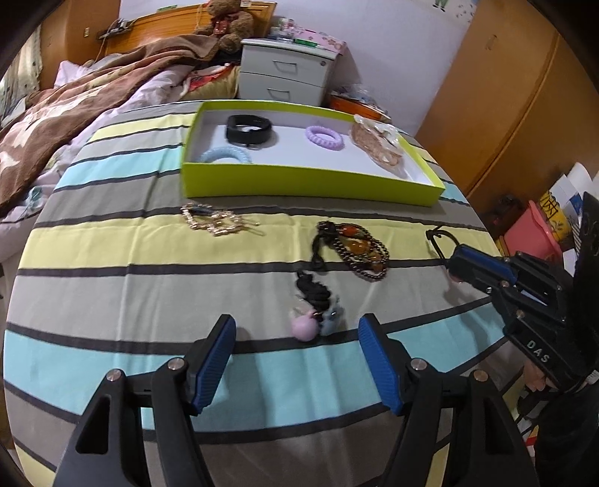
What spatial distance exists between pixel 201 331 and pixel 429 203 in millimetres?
270

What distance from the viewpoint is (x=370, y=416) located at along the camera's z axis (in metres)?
0.110

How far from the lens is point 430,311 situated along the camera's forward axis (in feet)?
0.536

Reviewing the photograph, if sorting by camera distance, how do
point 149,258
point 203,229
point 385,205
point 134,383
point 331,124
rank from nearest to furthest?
1. point 134,383
2. point 149,258
3. point 203,229
4. point 385,205
5. point 331,124

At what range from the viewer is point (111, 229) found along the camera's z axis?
137 millimetres

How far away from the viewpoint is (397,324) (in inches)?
5.90

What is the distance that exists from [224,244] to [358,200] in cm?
13.4

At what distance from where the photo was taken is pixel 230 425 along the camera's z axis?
0.094 m

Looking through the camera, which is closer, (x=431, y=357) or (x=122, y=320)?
(x=122, y=320)

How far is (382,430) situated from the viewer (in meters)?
0.105

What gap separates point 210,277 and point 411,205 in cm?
22.4

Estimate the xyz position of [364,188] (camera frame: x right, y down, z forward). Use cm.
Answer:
(6.4, -6.4, 20.1)

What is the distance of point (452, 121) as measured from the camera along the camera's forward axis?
2.456 feet

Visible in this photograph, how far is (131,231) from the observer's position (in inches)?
5.56

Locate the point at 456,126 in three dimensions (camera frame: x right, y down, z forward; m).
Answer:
(0.713, -0.585, 0.710)

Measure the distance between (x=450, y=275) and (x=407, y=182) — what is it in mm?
102

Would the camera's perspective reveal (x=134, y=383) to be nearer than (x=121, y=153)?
Yes

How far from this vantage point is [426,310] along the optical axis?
16.3cm

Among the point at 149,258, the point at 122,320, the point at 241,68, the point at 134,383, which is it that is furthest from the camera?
the point at 241,68

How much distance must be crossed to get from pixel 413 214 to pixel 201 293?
223 millimetres

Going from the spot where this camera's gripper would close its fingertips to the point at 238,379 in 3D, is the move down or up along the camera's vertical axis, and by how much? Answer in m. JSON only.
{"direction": "down", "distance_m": 0.031}

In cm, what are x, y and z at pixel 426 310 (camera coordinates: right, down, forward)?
(10.6, 4.3, 16.3)

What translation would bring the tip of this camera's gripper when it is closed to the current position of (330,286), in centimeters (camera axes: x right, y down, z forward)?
(2.4, -1.5, 2.5)

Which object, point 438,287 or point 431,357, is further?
point 438,287

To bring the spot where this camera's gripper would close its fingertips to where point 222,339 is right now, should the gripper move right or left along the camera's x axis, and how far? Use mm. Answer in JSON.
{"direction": "left", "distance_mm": 33}

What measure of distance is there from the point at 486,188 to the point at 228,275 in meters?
0.869

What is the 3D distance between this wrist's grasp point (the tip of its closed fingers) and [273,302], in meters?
0.018
